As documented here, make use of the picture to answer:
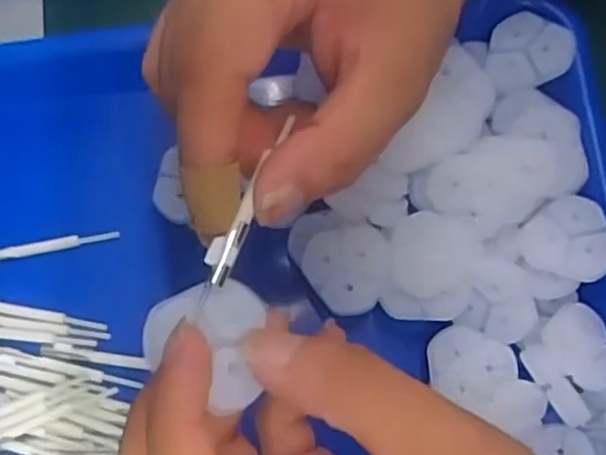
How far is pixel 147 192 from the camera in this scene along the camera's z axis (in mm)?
331

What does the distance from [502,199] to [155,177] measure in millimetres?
153

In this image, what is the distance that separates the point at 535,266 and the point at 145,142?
0.183 metres

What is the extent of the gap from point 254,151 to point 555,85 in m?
0.169

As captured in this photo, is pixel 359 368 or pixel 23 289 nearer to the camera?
pixel 359 368

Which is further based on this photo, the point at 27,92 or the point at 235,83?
the point at 27,92

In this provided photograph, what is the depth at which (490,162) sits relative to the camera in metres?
0.309

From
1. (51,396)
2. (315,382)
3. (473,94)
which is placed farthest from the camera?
(473,94)

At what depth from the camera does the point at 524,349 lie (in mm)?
308

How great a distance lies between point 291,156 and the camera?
0.210m

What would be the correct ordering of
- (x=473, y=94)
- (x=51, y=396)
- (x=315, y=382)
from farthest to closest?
(x=473, y=94), (x=51, y=396), (x=315, y=382)

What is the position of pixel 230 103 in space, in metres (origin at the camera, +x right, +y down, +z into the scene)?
(-0.020, -0.033, 0.198)

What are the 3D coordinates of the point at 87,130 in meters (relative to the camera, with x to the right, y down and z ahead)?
(-0.102, -0.045, 0.339)

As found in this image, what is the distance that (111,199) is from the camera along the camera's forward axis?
33.1 centimetres

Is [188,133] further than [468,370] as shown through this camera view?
No

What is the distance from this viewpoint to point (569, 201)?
0.316 meters

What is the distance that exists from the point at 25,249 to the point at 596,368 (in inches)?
9.94

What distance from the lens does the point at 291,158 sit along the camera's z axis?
210mm

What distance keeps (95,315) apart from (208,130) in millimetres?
148

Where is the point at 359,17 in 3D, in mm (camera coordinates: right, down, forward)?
(16, -60, 220)

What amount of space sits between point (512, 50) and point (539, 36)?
12 mm

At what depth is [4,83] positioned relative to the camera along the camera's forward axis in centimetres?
32.5

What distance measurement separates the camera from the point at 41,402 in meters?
0.291
